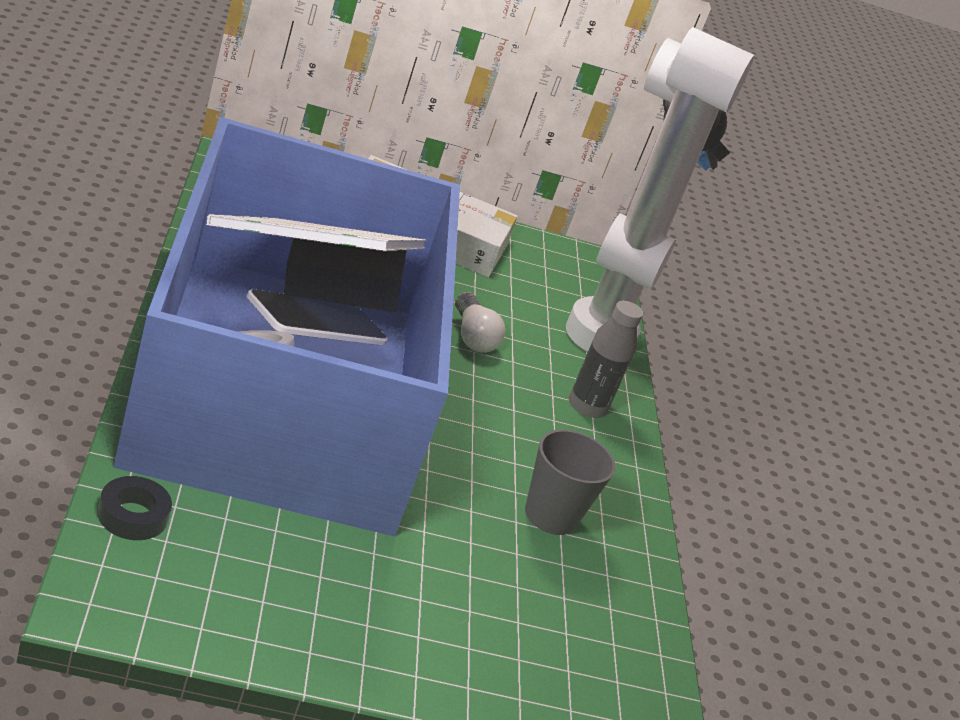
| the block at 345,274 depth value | 1.45 meters. |
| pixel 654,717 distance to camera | 1.28 meters. |
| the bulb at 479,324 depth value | 1.62 meters. |
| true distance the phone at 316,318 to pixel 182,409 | 0.21 meters. |
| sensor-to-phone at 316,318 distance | 1.45 meters. |
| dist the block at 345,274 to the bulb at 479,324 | 0.22 meters. |
